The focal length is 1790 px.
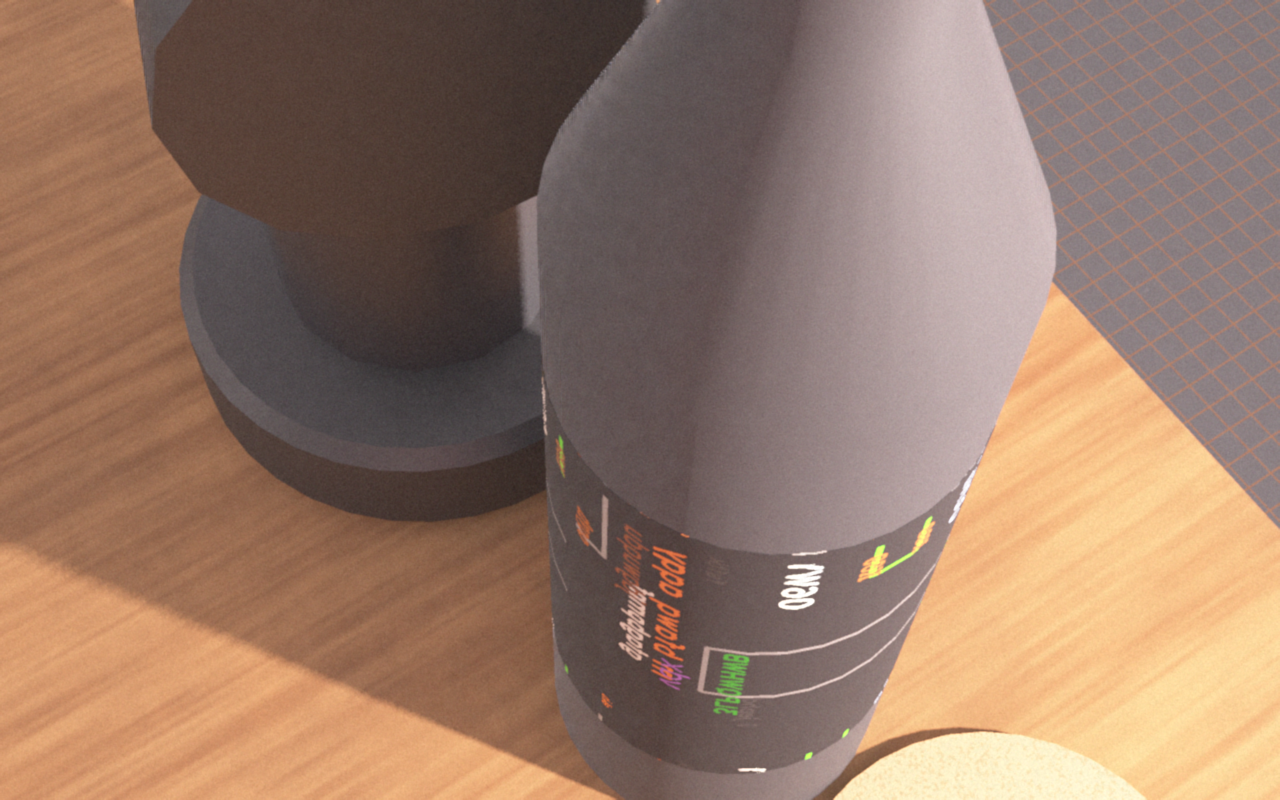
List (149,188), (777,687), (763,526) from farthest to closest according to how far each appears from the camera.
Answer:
(149,188)
(777,687)
(763,526)

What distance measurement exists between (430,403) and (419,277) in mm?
40

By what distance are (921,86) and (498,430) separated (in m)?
0.216

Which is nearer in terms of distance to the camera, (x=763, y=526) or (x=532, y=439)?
(x=763, y=526)

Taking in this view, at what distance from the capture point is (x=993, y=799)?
1.334 ft

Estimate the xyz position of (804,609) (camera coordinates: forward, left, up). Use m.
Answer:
(0.295, -0.027, -0.034)

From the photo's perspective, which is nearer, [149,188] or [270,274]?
[270,274]

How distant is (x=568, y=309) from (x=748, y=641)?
0.082 m

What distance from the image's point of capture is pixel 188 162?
313mm

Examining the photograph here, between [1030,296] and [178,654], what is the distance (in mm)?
249

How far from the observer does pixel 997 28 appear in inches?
66.53

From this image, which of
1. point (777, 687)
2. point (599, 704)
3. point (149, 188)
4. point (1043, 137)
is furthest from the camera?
point (1043, 137)

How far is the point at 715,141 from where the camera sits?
0.724ft

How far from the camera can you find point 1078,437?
45.8cm

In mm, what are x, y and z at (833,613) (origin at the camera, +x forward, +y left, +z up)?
(299, -32, -36)

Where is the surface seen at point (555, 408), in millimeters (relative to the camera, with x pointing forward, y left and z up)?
(285, 13, -1)

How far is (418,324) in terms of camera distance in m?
0.404

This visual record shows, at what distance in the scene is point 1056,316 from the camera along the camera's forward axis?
0.475m

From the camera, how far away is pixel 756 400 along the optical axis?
0.786 feet

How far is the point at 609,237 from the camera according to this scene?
0.240 m

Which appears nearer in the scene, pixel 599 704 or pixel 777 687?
pixel 777 687

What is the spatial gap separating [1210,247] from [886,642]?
52.49 inches

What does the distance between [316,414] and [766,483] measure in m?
0.186
